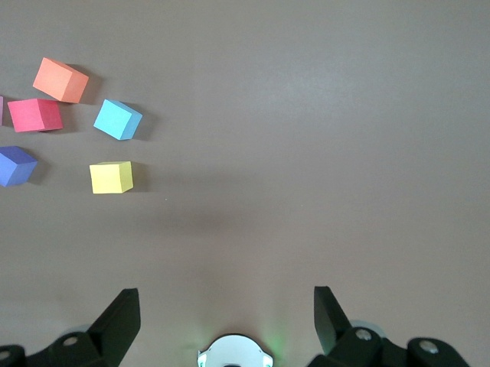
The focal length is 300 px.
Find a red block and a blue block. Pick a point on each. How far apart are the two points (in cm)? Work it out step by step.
Red block: pixel (33, 115), depth: about 57.9 cm
Blue block: pixel (118, 120), depth: about 57.8 cm
Offset in the image plane: about 17.0 cm
Depth offset = 57.9 - 57.8 = 0.1 cm
Total distance = sqrt(offset in the image plane^2 + depth offset^2) = sqrt(17.0^2 + 0.1^2) = 17.0 cm
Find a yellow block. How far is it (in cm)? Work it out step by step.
Position in the image: (111, 176)
Opposite edges: (91, 178), (131, 176)
Span in the image = sqrt((131 - 91)^2 + (178 - 176)^2) = 40 px
Real span: about 7.9 cm
Depth = focal length * real span / span in the image = 300 * 7.9 / 40 = 59.2 cm
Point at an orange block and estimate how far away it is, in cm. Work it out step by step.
Position in the image: (62, 82)
Opposite edges: (53, 97), (67, 65)
Span in the image = sqrt((67 - 53)^2 + (97 - 65)^2) = 35 px
Real span: about 6.8 cm
Depth = focal length * real span / span in the image = 300 * 6.8 / 35 = 58.3 cm
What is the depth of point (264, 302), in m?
0.717
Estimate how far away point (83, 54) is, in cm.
61.6
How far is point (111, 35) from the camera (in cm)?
60.7
